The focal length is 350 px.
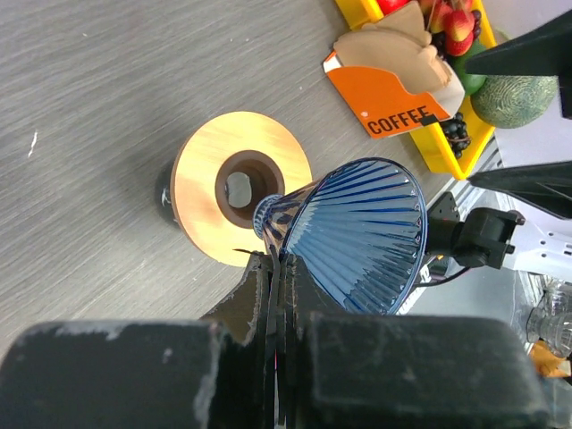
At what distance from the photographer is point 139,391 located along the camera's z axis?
3.0cm

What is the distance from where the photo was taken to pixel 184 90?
1.244 ft

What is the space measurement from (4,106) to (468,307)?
815 mm

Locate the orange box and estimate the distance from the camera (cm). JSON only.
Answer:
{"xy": [393, 103], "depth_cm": 46.3}

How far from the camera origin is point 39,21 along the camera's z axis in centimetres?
30.5

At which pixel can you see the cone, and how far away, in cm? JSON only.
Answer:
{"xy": [357, 232], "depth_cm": 18.6}

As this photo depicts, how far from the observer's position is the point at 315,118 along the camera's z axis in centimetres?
48.2

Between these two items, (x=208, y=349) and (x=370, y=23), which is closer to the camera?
(x=208, y=349)

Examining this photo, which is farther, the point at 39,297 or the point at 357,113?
the point at 357,113

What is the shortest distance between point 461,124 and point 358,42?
268 millimetres

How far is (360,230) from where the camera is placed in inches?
7.31

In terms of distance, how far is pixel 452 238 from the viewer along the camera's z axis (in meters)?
0.564

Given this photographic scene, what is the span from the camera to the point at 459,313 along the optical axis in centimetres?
71.6

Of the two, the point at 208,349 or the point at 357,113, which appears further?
the point at 357,113

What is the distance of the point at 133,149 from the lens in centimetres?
35.4

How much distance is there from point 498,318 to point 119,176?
0.855 meters

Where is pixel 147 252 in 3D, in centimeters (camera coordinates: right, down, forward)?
(-14.6, 3.8, 36.6)

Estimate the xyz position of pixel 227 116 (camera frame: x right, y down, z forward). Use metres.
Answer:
(-0.044, -0.073, 0.258)

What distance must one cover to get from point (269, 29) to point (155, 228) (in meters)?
0.279

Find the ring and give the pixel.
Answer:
[200, 193]
